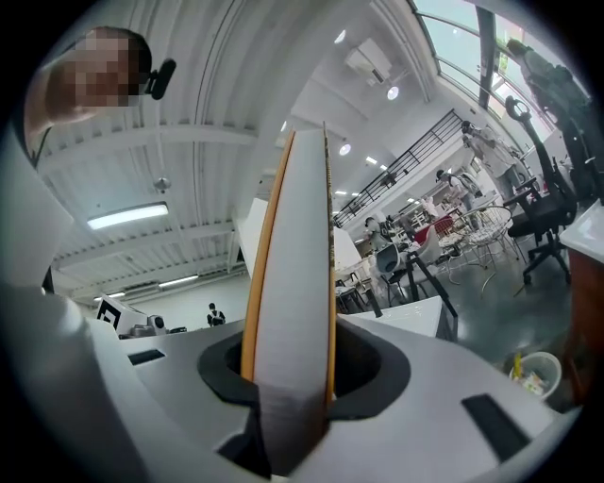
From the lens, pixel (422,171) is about 4.38m away.
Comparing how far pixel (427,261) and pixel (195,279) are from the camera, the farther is pixel (195,279).
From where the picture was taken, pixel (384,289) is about 1.98m away.
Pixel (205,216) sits 2.49m from the camera.
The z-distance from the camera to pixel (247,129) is 1.46m.
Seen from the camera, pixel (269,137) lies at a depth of 1.47m.
